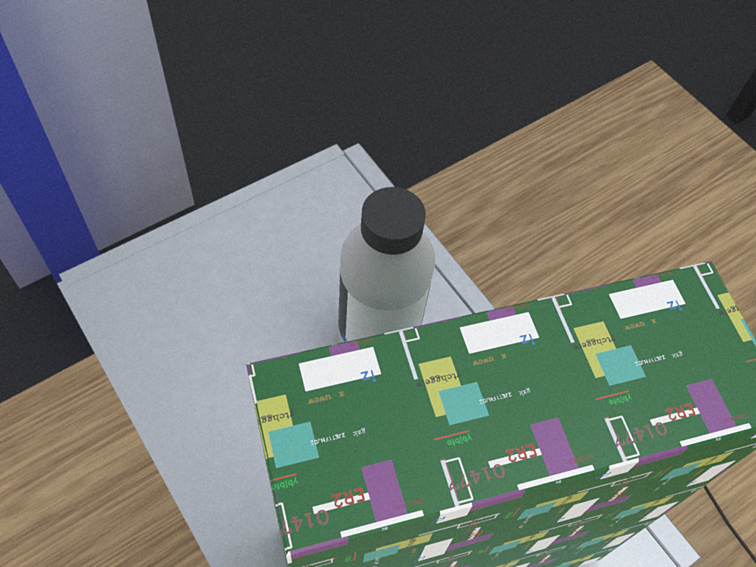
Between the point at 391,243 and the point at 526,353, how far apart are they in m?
0.132

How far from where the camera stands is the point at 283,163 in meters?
2.214

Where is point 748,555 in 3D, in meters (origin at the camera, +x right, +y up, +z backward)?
(0.460, -0.338, -0.986)

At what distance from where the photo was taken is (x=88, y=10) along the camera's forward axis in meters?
1.489

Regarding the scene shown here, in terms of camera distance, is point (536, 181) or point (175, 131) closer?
point (536, 181)

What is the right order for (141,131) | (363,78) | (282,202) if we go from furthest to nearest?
(363,78)
(141,131)
(282,202)

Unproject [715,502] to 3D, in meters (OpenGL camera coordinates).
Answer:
(0.431, -0.279, -1.014)

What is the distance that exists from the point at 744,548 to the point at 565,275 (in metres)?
0.430

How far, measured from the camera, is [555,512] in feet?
0.869

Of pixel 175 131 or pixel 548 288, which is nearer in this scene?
pixel 548 288

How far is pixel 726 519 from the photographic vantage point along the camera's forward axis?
3.291ft

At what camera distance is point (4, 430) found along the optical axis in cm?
101.2

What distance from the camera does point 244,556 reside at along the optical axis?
407 millimetres

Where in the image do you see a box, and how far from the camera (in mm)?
(509,427), 233 mm

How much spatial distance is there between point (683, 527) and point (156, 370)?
0.788m

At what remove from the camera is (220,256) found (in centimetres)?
49.8

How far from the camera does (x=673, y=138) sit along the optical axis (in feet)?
4.374

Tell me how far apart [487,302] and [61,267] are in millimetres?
1222
